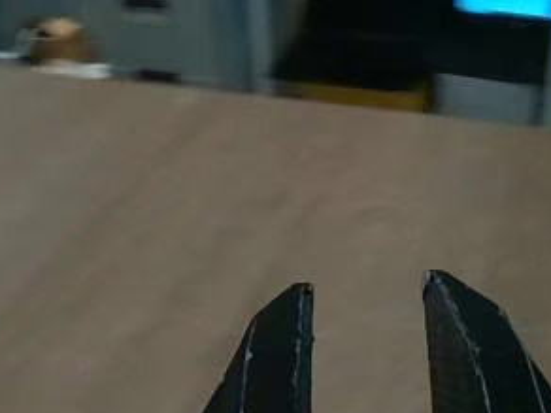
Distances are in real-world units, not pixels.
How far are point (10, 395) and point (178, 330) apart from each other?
0.08 metres

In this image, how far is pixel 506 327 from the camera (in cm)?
8.7

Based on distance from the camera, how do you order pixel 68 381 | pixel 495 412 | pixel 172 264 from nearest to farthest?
pixel 495 412 < pixel 68 381 < pixel 172 264

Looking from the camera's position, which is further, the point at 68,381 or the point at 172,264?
the point at 172,264

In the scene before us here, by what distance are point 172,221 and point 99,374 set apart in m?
0.12

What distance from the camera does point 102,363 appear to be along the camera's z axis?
37.3 cm

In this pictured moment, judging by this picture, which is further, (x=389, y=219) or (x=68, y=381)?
(x=389, y=219)

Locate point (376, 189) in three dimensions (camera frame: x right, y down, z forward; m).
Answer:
(0.061, -0.010, 0.459)

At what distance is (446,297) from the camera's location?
3.73 inches

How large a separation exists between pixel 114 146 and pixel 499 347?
473 mm

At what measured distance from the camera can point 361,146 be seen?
49.8 centimetres

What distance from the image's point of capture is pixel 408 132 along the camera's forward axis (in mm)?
504

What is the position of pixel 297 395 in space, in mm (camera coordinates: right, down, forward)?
(2, 20, 79)

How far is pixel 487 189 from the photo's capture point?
0.45m

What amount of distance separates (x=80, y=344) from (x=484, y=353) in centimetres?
32.9

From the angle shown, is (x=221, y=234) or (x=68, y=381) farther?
(x=221, y=234)

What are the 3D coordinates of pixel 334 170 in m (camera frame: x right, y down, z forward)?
(0.037, -0.022, 0.478)

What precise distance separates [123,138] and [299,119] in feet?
0.40

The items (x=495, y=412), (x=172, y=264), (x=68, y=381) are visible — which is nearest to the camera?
(x=495, y=412)

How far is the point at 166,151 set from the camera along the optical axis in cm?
51.9

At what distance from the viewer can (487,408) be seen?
0.08 m

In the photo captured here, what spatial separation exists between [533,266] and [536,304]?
2.8 cm

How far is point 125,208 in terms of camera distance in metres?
0.47
